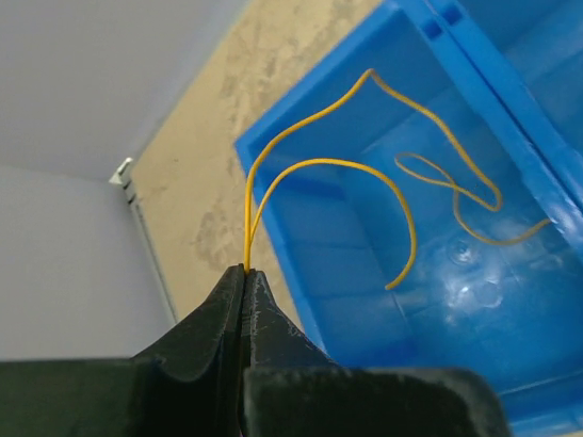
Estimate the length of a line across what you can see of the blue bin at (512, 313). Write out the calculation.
Actual size ≈ 23.6 cm
Edges: (301, 81), (563, 430)
Apparent size = sqrt((563 - 301)^2 + (430 - 81)^2) = 436 px
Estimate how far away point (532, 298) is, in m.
0.262
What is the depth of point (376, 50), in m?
0.246
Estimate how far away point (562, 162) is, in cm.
16.7
